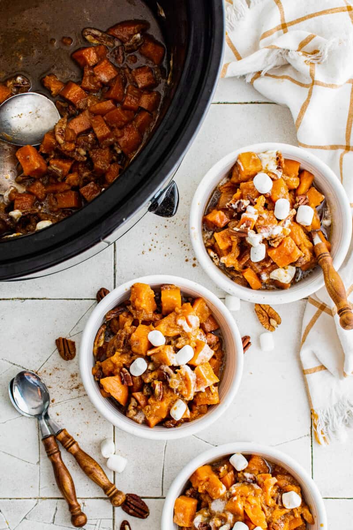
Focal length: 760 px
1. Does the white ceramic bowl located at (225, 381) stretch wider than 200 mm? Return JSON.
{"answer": false}
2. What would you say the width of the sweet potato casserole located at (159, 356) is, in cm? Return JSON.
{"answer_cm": 10.0}
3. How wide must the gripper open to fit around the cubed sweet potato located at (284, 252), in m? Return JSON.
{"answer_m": 0.022}
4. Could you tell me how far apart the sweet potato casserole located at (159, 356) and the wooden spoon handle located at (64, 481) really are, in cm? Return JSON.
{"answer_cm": 13.4}
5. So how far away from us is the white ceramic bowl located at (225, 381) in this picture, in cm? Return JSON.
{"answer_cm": 59.8}
